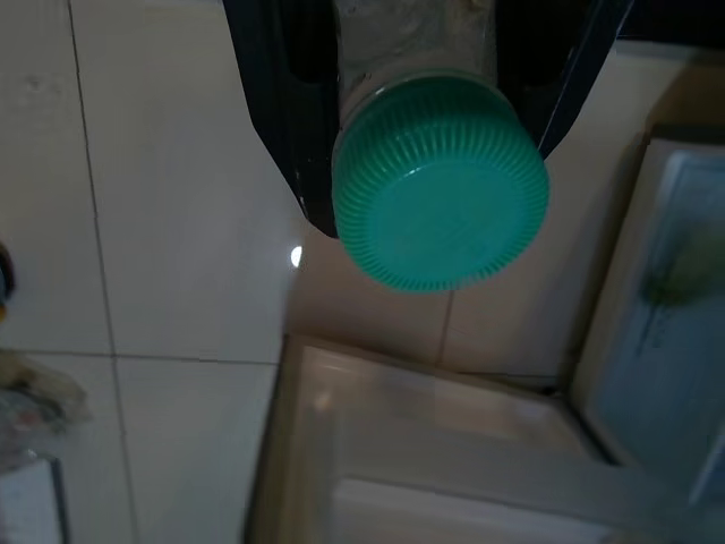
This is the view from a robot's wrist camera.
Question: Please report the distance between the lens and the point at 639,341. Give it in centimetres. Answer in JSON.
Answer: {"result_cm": 72.3}

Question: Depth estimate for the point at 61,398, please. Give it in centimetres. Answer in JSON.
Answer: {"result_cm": 81.8}

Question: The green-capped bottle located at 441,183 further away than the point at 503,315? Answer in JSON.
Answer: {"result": false}

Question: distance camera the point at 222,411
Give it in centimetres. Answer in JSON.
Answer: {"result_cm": 86.3}

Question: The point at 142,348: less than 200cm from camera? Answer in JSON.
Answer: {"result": true}

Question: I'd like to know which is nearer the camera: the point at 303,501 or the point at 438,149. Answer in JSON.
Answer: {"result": "point at 438,149"}

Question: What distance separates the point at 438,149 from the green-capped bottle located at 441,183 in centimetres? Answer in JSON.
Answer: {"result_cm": 0.5}

